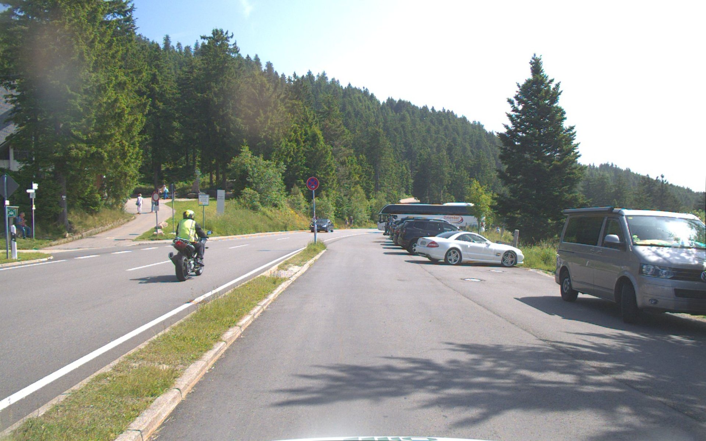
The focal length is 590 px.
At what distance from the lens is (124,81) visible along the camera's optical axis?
42038 millimetres

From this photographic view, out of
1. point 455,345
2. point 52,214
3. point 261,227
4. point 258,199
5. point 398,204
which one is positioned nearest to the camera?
point 455,345

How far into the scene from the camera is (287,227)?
6959 centimetres

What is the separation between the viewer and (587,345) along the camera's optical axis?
7675 millimetres

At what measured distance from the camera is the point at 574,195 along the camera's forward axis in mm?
35354

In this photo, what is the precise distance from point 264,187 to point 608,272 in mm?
63318

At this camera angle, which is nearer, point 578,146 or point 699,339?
point 699,339

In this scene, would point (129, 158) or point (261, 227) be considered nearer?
point (129, 158)

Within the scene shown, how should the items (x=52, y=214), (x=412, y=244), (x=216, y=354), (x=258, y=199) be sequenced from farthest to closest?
(x=258, y=199)
(x=52, y=214)
(x=412, y=244)
(x=216, y=354)

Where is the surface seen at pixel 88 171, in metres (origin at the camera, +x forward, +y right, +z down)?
(42.05, -19.16, -3.09)

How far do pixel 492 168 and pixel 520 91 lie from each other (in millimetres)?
5541

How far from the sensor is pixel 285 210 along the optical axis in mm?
78054

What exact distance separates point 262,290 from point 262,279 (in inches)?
96.9

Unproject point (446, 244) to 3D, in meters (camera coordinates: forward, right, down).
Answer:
(23.24, 3.42, 1.02)

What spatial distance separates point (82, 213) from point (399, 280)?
1232 inches

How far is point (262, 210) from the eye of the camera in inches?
2638

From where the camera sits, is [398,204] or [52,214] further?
[398,204]

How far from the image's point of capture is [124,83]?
42.0 metres

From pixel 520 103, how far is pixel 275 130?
155ft

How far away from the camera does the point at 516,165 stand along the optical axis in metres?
36.6

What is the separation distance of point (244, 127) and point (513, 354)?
72304 mm

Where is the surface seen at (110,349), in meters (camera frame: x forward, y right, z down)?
(6.77, -2.83, 1.44)

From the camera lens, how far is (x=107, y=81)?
39270 millimetres
